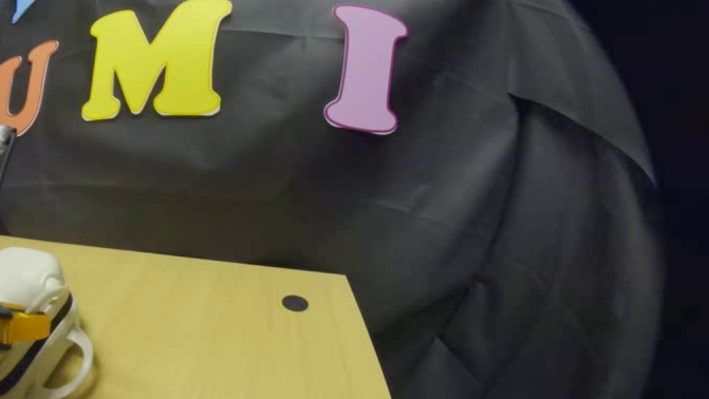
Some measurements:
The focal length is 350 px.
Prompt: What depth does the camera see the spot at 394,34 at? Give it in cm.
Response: 63.2 cm

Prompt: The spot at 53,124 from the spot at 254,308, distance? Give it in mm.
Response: 717 mm

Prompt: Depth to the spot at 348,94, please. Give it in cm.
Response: 63.6 cm

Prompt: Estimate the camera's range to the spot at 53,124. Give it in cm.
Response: 54.9 cm

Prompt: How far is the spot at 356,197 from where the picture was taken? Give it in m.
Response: 0.705 m

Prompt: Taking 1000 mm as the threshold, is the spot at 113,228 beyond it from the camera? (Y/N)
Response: N

